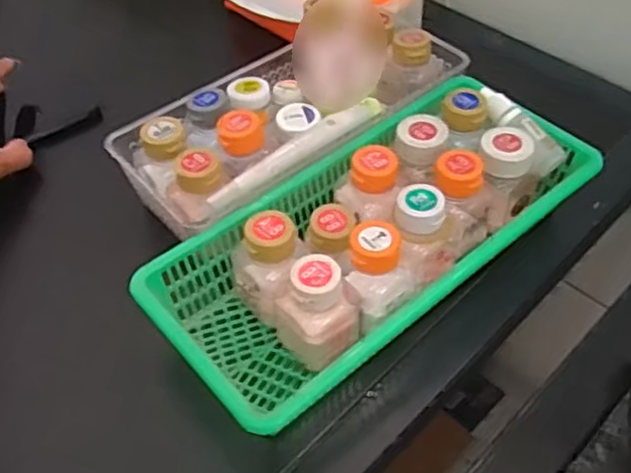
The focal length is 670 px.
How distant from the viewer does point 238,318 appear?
43.6cm

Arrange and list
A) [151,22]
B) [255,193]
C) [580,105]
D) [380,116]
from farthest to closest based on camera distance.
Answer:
[151,22]
[580,105]
[380,116]
[255,193]

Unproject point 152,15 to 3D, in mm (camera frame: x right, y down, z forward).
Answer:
(-185, -251, 758)

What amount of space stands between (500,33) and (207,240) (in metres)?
0.396

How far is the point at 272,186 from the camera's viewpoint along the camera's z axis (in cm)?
44.2

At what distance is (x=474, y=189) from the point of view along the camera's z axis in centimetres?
42.1

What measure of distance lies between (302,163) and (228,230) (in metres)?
0.071

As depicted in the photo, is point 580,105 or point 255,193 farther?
point 580,105

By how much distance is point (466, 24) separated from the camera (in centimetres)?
66.5

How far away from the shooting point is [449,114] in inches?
17.96

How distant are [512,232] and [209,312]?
20.1cm

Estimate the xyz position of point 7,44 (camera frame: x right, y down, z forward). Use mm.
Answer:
(-375, -234, 812)

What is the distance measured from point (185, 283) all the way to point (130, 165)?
10.9 cm

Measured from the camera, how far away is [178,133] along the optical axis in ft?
1.481

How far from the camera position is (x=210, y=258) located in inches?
16.60

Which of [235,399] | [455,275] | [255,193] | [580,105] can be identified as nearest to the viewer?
[235,399]

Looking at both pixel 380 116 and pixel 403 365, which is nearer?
pixel 403 365

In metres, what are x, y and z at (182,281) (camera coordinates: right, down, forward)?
(-0.083, 0.028, 0.415)

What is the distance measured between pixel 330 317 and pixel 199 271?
0.306 feet

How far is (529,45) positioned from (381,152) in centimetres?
28.7

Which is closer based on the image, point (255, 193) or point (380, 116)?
point (255, 193)

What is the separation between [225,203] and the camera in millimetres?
425

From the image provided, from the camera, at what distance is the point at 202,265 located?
1.379 ft
